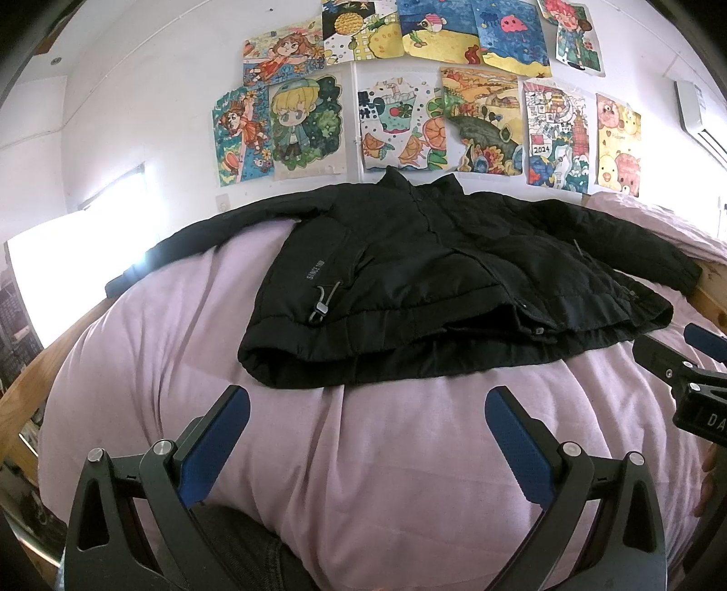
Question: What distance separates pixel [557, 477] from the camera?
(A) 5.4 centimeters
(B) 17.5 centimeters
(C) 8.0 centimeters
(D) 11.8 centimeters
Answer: A

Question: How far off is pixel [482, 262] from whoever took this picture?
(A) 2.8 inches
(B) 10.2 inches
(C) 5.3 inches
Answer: B

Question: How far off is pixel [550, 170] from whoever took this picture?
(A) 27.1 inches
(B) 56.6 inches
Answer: A

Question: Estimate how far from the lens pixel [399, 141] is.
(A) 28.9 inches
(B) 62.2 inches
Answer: A

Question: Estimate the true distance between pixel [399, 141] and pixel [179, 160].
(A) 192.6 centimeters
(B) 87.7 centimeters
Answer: B

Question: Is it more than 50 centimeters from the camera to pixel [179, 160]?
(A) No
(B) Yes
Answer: B

